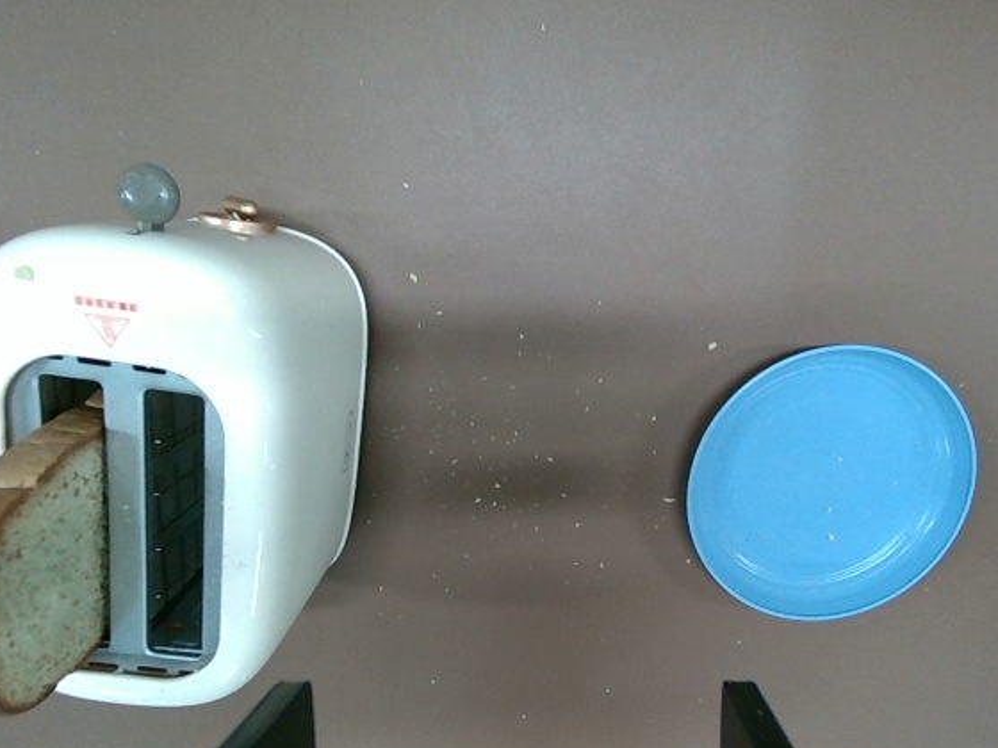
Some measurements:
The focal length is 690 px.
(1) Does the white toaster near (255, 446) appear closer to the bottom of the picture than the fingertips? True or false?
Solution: false
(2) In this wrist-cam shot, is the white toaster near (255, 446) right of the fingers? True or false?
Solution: false
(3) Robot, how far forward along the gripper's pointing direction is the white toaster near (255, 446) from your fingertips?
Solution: 133 mm
